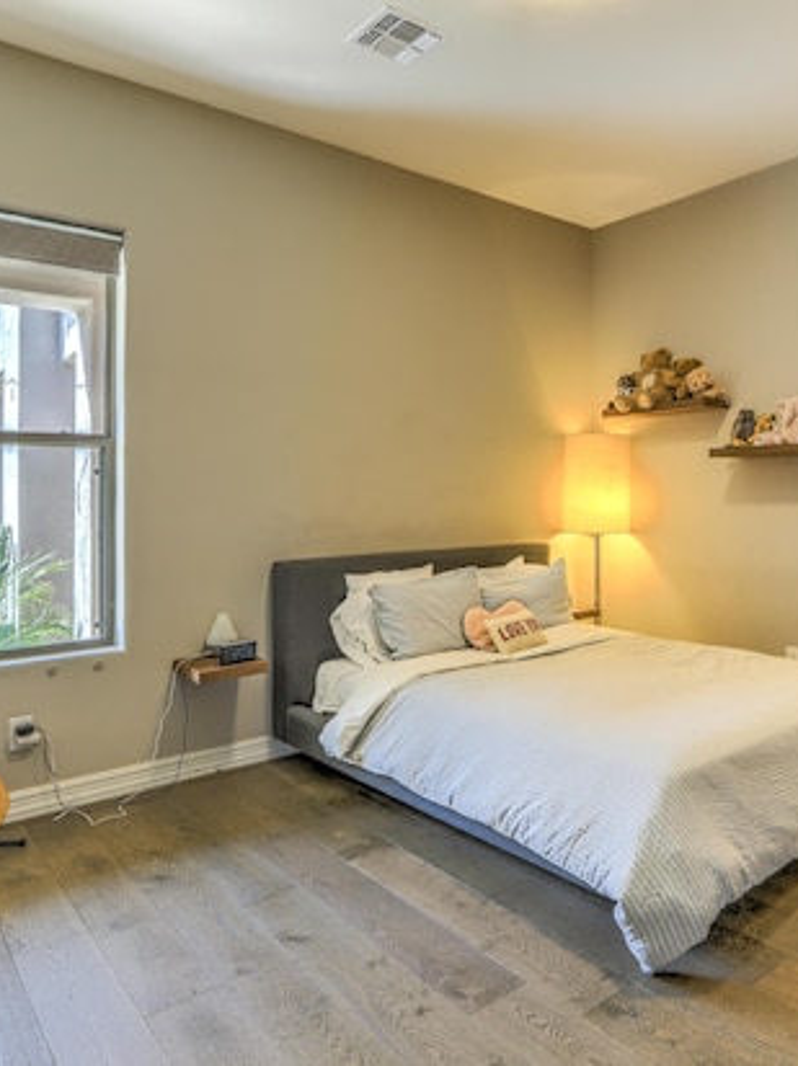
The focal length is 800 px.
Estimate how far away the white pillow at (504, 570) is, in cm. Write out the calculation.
Endpoints: (477, 581), (531, 565)
Actual size ≈ 29.3 cm
Size in the image = √((531 - 477)² + (581 - 565)²) = 56 px
Distance = focal length × actual size / size in the image = 800 × 29.3 / 56 = 418.6 cm
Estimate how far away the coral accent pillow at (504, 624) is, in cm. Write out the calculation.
Endpoints: (464, 635), (539, 622)
Actual size ≈ 34.4 cm
Size in the image = √((539 - 464)² + (635 - 622)²) = 76 px
Distance = focal length × actual size / size in the image = 800 × 34.4 / 76 = 362.1 cm
